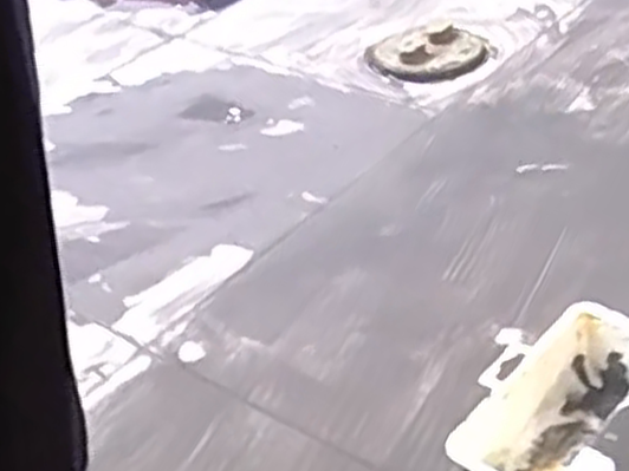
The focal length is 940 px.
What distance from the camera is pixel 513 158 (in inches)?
35.89

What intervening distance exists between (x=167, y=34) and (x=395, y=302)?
0.696 m

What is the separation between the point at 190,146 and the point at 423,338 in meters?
0.418

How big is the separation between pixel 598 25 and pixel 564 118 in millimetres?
244

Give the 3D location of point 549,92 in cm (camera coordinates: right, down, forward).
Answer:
(26.3, -16.0, 103.1)

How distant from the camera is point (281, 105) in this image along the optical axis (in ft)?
3.520

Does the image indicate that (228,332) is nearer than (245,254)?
Yes

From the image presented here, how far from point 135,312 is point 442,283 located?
25.0 cm

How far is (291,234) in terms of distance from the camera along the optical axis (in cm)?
86.2

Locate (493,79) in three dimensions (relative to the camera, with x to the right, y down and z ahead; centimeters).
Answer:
(20.5, -17.9, 105.9)

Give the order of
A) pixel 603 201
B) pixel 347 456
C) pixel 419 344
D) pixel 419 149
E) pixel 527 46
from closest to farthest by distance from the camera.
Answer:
pixel 347 456 < pixel 419 344 < pixel 603 201 < pixel 419 149 < pixel 527 46

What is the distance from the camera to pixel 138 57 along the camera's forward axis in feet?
4.213

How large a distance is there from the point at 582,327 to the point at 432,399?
11.4 centimetres

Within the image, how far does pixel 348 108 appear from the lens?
3.441 ft

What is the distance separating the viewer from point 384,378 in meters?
0.693

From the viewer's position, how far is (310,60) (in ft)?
3.827

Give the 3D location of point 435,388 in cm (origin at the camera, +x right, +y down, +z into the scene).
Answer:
(8.5, 10.7, 66.7)

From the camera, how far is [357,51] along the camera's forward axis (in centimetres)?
116.5

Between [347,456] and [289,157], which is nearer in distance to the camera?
[347,456]

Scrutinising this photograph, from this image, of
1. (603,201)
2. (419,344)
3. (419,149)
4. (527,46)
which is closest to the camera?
(419,344)

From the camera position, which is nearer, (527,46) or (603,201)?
(603,201)

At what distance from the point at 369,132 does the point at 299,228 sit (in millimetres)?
181

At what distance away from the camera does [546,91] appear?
3.395 ft
